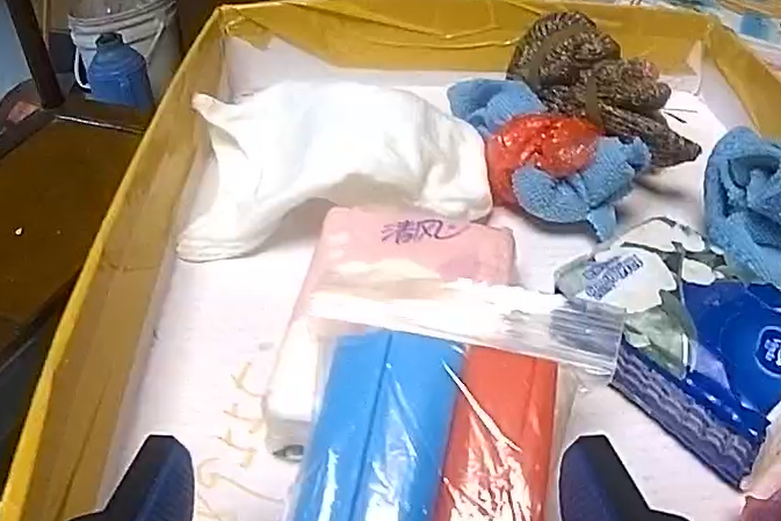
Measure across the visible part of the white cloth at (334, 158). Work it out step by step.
True size ≈ 9.5 cm
Edges: (215, 176), (481, 136)
Apparent size = √((481 − 215)² + (176 − 136)²) = 269 px
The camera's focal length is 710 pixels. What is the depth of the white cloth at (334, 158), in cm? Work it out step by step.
Distance from the camera = focal length × true size ÷ apparent size = 710 × 9.5 ÷ 269 = 25.1 cm
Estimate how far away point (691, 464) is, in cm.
16.7
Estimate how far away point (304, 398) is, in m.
0.16
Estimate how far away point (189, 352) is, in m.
0.20
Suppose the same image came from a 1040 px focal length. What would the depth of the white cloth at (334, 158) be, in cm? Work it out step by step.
Distance from the camera = focal length × true size ÷ apparent size = 1040 × 9.5 ÷ 269 = 36.7 cm
